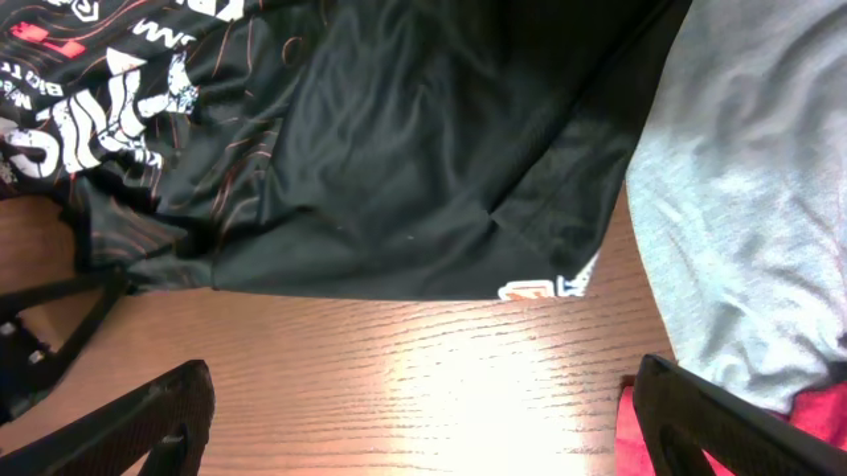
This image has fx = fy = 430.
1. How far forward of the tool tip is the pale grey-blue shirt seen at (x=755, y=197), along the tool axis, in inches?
about 4.0 in
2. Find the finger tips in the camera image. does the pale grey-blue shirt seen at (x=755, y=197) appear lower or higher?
higher
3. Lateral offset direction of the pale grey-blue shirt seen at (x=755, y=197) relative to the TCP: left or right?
right
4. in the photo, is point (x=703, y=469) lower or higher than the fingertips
lower
